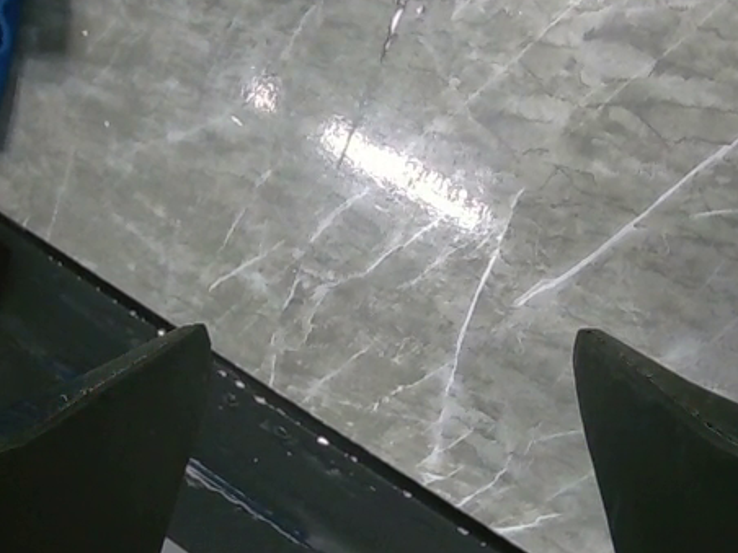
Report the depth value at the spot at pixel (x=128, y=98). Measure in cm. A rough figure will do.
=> 32 centimetres
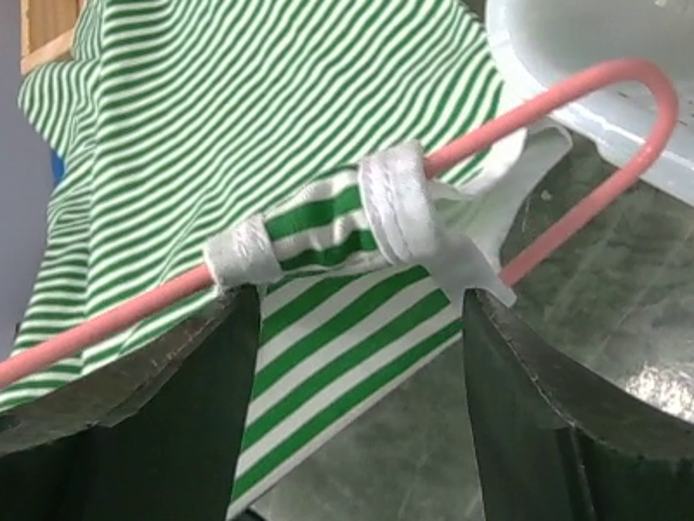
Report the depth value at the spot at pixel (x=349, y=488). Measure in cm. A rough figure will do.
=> 42 centimetres
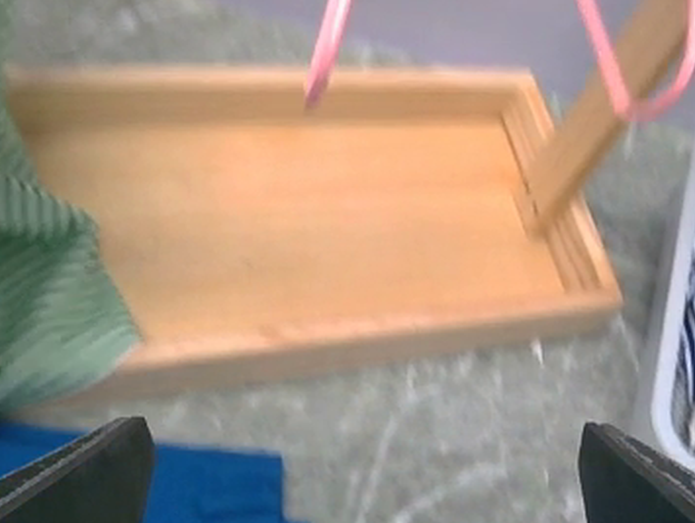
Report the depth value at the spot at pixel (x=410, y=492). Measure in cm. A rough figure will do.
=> 52 centimetres
